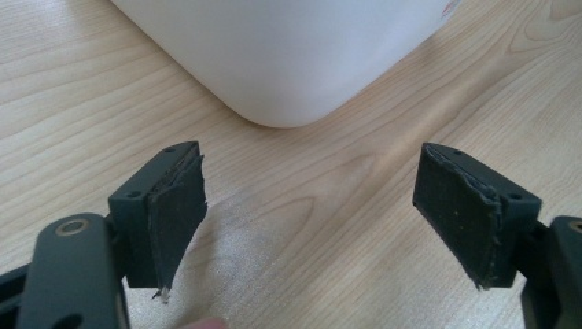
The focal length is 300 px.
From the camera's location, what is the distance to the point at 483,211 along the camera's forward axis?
7.4 centimetres

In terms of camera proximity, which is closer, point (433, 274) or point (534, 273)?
point (534, 273)

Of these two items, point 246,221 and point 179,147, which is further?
point 246,221

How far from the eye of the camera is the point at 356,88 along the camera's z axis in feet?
0.451

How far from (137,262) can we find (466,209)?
3.35 inches

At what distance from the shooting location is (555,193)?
5.79 inches

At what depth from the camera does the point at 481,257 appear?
0.076 metres

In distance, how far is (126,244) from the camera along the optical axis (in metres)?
0.068

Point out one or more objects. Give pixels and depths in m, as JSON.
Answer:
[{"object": "white bin", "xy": [288, 55], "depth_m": 0.100}]

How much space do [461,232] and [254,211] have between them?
2.93 inches

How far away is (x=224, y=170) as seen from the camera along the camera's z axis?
5.13 inches

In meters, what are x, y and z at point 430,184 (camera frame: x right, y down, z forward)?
(0.045, 0.006, 0.097)

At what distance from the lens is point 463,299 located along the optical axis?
4.56 inches

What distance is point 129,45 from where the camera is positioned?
159 mm

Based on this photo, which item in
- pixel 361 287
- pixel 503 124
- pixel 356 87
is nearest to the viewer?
pixel 361 287

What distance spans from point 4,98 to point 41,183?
0.167 feet

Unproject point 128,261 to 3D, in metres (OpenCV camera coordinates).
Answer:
(-0.038, 0.023, 0.070)

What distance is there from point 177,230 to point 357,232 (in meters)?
0.074
